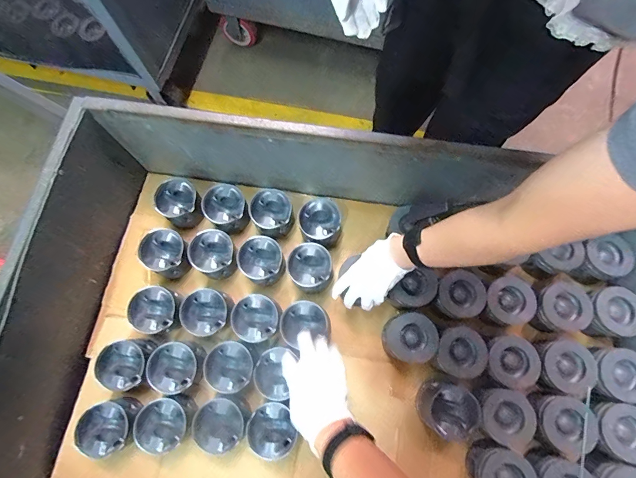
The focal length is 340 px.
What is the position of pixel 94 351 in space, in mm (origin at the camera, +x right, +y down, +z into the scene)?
(-437, 220, 666)

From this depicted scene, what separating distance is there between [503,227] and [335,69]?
1258mm

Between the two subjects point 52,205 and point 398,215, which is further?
point 398,215

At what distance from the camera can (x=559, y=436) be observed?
57.8 cm

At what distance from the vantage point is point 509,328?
674 millimetres

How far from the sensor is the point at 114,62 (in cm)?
110.0

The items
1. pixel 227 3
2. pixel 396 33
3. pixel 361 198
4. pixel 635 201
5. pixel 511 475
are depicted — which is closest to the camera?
pixel 635 201

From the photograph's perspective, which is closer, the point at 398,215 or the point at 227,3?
the point at 398,215

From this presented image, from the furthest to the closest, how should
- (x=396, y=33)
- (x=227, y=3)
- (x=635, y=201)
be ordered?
(x=227, y=3) > (x=396, y=33) > (x=635, y=201)

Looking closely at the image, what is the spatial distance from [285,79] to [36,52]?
0.843 m

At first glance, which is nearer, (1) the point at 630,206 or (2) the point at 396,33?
(1) the point at 630,206

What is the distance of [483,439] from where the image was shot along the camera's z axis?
618mm

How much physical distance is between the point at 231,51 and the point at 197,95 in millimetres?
245

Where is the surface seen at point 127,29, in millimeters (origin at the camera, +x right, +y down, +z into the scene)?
(-563, -618, 1007)

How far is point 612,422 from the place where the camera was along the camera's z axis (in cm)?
57.8

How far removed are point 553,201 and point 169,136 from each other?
644 millimetres

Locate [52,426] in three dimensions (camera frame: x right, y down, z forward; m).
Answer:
(-0.483, 0.340, 0.620)

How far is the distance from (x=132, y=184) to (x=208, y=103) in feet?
2.409

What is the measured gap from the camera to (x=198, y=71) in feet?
4.599

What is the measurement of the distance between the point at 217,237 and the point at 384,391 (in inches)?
17.99

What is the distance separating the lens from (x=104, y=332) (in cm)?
68.0

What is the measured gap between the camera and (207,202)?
729 mm

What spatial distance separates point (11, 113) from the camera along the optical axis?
1414mm
